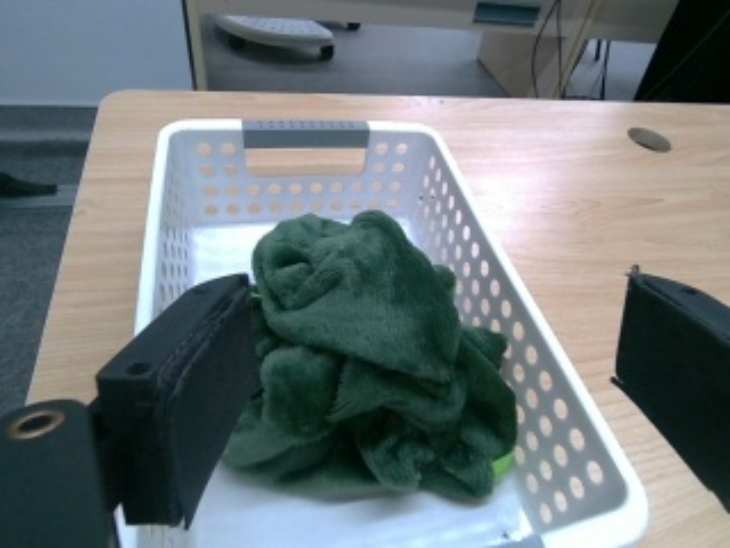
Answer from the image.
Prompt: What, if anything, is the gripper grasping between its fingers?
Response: It is grasping nothing.

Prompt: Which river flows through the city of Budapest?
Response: The Danube.

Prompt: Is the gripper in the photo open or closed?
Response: The gripper is open.

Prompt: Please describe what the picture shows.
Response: The picture shows a crumpled dark green plush cloth in a white perforated plastic basket on a light wooden table, with black gripper fingers visible at either side.

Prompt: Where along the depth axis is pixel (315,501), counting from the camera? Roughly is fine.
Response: It's 23 cm away.

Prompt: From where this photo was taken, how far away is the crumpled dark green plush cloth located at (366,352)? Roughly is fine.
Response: 19 cm.

